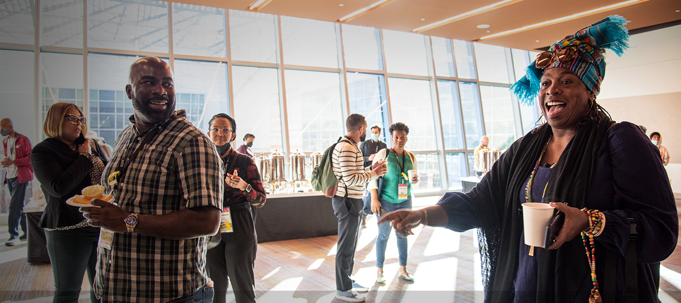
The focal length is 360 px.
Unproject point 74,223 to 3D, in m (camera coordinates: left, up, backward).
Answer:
(1.59, -0.43, -2.16)

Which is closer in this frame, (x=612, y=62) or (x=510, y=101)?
(x=612, y=62)

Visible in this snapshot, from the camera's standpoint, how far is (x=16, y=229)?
540 cm

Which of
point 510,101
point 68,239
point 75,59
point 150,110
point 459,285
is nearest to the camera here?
point 150,110

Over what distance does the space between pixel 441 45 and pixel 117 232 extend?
34.9 ft

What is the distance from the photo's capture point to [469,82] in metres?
10.9

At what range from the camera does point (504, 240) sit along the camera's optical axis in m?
1.32

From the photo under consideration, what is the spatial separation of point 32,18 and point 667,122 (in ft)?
46.8

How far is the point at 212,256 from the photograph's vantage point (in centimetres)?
233

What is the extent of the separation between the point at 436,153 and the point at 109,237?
31.4 ft

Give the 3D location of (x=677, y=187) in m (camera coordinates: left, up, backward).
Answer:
(-8.20, -0.87, -8.75)

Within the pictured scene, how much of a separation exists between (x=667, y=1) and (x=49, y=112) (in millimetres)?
10151

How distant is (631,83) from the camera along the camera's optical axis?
995 cm

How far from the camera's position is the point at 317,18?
25.4ft

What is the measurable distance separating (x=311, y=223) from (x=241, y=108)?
11.4 feet

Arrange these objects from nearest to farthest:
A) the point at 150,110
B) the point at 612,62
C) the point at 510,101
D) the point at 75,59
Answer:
the point at 150,110
the point at 75,59
the point at 612,62
the point at 510,101

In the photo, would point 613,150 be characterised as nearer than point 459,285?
Yes

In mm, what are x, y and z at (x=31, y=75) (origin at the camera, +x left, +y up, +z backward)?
(5486, 1356, -6383)

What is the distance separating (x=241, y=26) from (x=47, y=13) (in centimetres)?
345

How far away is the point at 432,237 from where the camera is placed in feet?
17.9

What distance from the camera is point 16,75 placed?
6289mm

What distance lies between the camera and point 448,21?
26.2 feet

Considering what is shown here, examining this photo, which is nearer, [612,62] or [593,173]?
[593,173]
